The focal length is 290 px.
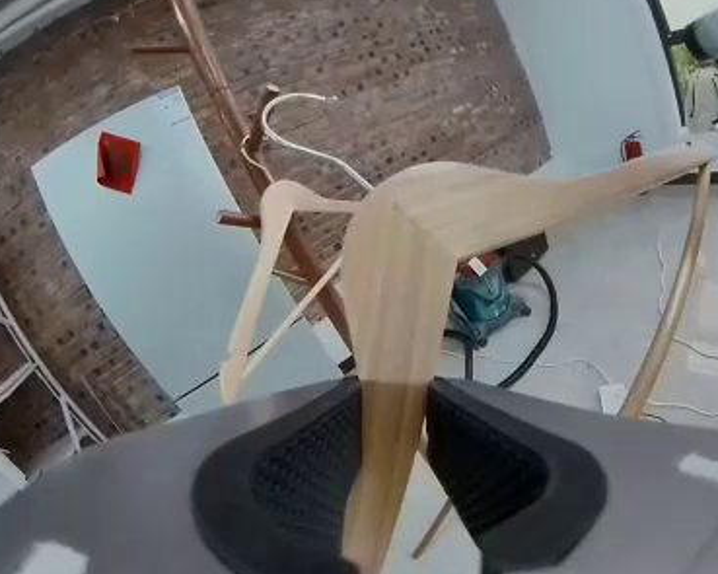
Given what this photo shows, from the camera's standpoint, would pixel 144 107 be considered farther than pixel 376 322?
Yes

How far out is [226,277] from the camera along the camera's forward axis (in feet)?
2.941

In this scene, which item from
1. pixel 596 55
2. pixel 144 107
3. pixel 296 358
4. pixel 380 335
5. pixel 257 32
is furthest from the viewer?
pixel 596 55

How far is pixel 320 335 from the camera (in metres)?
1.703

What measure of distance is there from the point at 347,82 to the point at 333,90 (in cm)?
10.4

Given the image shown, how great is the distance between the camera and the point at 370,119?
153.7cm

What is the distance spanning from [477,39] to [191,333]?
262.3 cm

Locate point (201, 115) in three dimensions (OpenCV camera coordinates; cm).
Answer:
(-79.9, -80.4, 121.4)

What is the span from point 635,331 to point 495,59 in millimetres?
2213

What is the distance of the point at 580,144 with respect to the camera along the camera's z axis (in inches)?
76.19

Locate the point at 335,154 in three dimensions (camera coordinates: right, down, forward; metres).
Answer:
(-0.140, -0.725, 1.517)

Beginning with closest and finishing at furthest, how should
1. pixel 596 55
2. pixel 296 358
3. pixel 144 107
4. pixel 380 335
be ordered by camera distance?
pixel 380 335
pixel 144 107
pixel 296 358
pixel 596 55

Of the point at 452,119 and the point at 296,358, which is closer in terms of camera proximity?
the point at 296,358

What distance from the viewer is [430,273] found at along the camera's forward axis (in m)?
0.106

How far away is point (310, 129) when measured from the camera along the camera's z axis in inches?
56.27

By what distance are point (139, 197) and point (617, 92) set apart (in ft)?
9.535

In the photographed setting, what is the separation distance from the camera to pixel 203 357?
36.08 inches

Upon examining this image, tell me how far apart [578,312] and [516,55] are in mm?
2255

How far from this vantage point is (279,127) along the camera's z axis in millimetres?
1371

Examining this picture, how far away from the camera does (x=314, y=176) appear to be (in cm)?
150.2

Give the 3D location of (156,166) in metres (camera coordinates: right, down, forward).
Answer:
(-0.603, -0.327, 0.735)

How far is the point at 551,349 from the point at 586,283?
49.6 centimetres

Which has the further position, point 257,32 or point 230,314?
point 257,32
